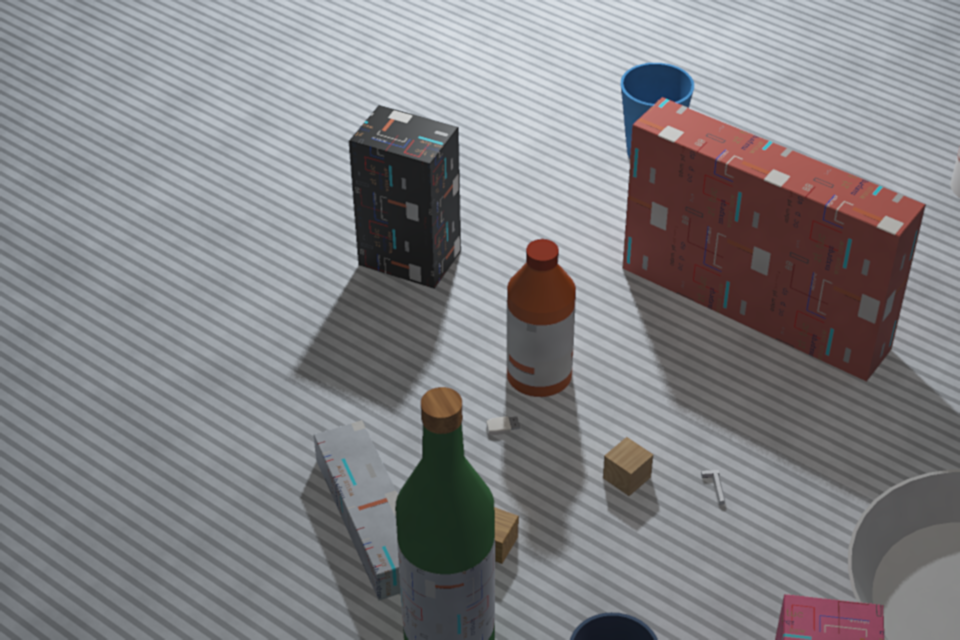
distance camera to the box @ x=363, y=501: 1.45 metres.
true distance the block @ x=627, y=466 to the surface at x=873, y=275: 0.29 metres.
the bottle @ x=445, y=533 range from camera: 1.22 metres.
